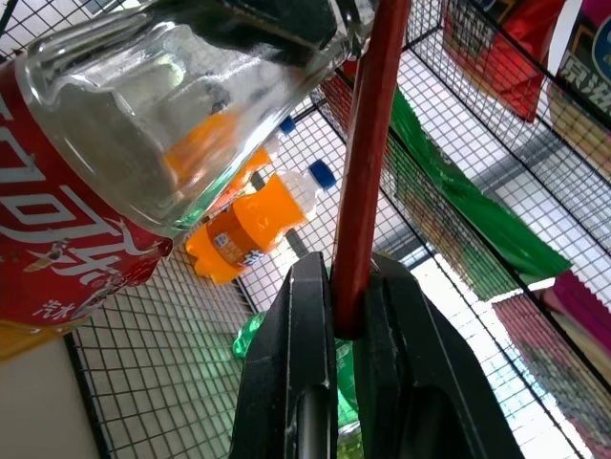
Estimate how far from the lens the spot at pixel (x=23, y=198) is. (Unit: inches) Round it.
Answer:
3in
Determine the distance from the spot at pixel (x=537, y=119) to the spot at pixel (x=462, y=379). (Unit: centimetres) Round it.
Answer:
37cm
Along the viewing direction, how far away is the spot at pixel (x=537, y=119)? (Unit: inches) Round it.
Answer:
14in
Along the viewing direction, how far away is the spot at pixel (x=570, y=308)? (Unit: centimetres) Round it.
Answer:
19cm
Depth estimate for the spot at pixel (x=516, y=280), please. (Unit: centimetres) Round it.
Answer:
21cm
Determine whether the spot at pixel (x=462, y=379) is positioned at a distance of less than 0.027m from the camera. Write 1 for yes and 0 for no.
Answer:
0
